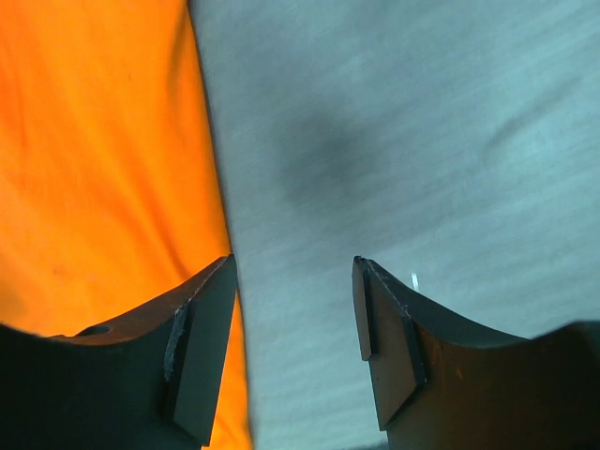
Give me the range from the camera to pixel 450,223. Around 16.8 cm.
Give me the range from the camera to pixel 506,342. Around 6.6 cm.
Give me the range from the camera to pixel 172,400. Around 8.0 cm.
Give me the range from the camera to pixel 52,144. Around 18.9 cm.
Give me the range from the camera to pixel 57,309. Around 23.5 cm.
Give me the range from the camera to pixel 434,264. Around 17.6 cm.
